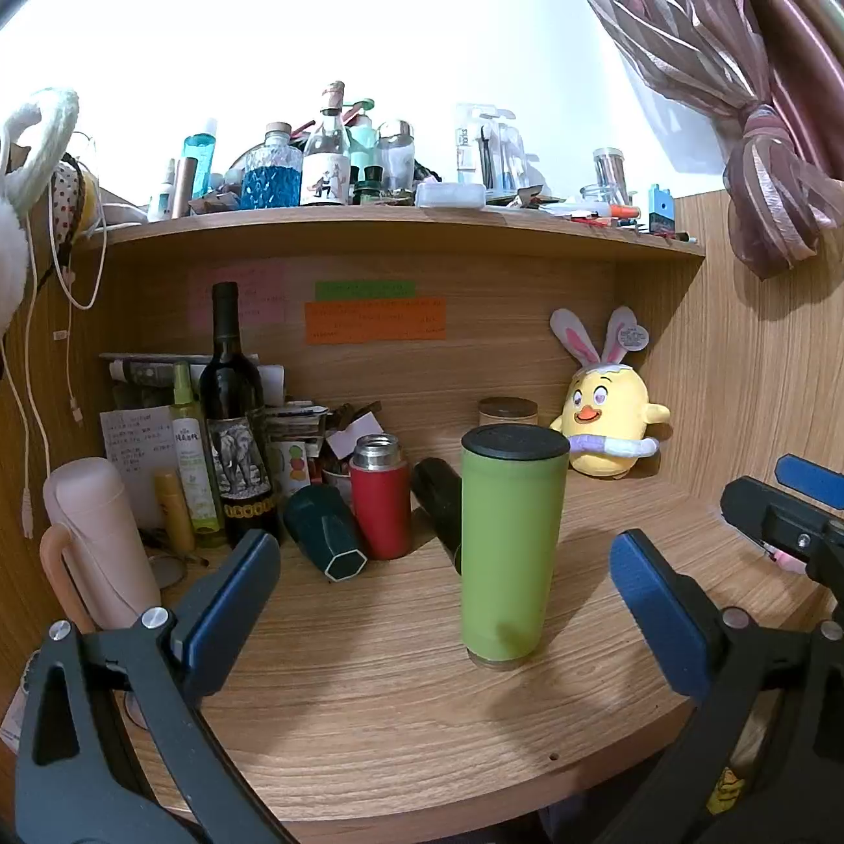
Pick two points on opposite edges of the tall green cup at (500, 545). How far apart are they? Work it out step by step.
Physical span ~ 5.9 cm
Endpoints: (461, 545), (556, 545)
Span in the image = 556 - 461 = 95 px
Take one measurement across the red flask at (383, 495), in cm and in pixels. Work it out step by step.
Physical span ~ 5.7 cm
Endpoints: (353, 497), (409, 495)
Span in the image = sqrt((409 - 353)**2 + (497 - 495)**2) = 56 px
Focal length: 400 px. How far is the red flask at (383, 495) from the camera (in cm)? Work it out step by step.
Distance from the camera = focal length * physical span / span in the image = 400 * 5.7 / 56 = 40.7 cm
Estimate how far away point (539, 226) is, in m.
0.37
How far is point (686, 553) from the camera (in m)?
0.38
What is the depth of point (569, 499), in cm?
53.7
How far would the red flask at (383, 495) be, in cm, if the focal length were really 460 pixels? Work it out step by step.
Distance from the camera = focal length * physical span / span in the image = 460 * 5.7 / 56 = 46.8 cm
